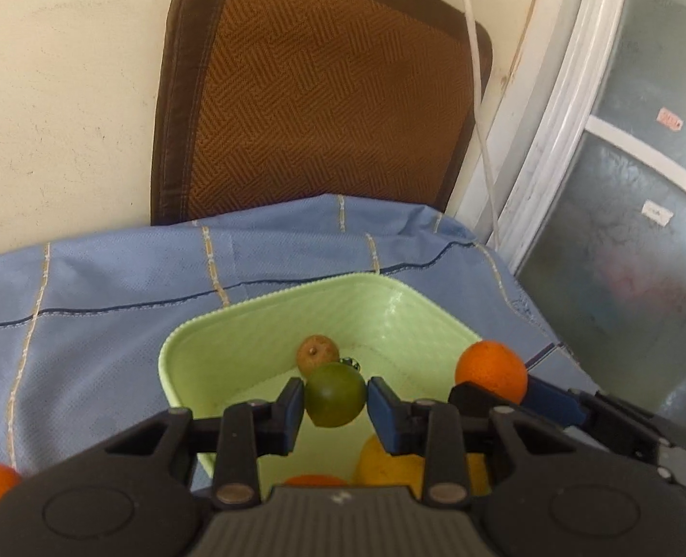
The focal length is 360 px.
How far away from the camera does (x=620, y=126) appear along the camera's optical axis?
1.046 ft

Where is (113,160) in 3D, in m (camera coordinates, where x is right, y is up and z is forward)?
(-0.203, 0.109, 0.260)

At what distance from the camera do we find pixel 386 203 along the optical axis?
1.395 feet

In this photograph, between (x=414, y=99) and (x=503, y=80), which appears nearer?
(x=414, y=99)

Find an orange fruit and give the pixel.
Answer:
[315,480]

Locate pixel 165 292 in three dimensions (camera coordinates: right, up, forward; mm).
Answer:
(-142, -9, 263)

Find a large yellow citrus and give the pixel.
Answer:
[395,463]

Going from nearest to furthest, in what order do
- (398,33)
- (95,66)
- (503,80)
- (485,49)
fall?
(95,66)
(398,33)
(485,49)
(503,80)

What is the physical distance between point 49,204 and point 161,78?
0.154m

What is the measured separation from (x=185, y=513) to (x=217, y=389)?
0.454ft

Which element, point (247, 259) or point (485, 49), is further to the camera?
point (485, 49)

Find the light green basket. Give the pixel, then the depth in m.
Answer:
(255,318), 0.192 m

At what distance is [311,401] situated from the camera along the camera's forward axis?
13.6 centimetres

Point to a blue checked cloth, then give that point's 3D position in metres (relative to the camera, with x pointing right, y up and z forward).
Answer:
(91, 318), at (-0.182, -0.026, 0.213)

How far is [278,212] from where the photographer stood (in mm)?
348

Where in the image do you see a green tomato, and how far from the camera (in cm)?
(335,394), 13.4 cm

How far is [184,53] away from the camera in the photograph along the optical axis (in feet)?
0.727

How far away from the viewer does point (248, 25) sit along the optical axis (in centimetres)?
22.9

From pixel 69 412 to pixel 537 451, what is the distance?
21.8cm

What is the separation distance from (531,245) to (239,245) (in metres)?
0.394

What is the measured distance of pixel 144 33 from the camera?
20.7cm

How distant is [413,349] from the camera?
0.240 metres
